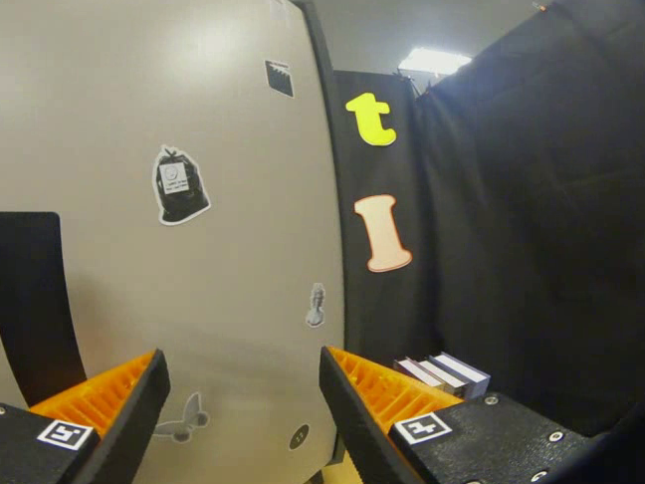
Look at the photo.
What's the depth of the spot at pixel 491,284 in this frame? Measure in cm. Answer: The depth of the spot at pixel 491,284 is 96.6 centimeters.
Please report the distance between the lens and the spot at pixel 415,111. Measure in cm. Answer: The camera sees the spot at pixel 415,111 at a depth of 132.2 centimeters.
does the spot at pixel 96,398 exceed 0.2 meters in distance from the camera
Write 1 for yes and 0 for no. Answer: 0
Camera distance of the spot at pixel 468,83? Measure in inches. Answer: From where the picture was taken, the spot at pixel 468,83 is about 40.1 inches away.
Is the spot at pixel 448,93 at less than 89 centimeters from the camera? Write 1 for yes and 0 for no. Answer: 0
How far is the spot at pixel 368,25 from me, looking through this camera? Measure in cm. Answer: The depth of the spot at pixel 368,25 is 199.3 centimeters.
